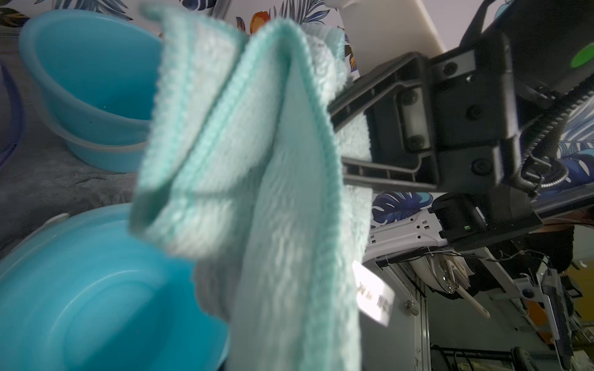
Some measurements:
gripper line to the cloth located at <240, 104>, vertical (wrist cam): Up 7.9 cm.
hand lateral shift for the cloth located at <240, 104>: Left 1.5 cm.
